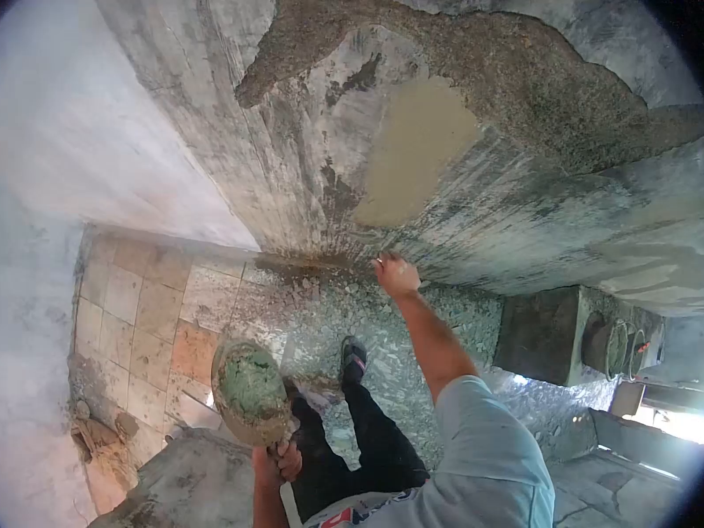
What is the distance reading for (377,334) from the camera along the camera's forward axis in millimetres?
1266

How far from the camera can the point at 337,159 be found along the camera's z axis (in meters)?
0.423

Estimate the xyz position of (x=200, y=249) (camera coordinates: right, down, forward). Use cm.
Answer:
(-72.7, -7.6, 116.1)

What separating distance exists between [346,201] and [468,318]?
102.1 cm

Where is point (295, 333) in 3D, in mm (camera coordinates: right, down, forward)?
(-268, 333, 1239)

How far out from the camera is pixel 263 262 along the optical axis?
1.249m

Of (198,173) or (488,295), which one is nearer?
(198,173)

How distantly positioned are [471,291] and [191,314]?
1.453 meters

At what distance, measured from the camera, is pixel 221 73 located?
0.763 ft

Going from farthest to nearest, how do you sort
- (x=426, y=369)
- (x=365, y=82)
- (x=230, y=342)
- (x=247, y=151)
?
(x=426, y=369) → (x=247, y=151) → (x=230, y=342) → (x=365, y=82)

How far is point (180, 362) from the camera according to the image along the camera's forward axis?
1152mm

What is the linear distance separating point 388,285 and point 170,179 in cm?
60.4

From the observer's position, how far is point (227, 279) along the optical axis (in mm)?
1226

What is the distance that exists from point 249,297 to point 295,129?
1.040 meters

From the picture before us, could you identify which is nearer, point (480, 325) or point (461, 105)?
point (461, 105)

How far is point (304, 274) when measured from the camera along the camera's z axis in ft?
4.116

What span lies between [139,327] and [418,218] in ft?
4.937

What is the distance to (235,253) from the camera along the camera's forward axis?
3.964ft

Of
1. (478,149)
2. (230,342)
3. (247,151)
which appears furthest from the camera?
(247,151)

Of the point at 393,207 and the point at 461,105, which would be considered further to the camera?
the point at 393,207

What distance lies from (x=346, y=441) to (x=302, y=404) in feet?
1.074

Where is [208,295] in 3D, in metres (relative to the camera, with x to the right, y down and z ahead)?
(-0.715, 0.153, 1.214)

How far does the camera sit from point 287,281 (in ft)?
4.127
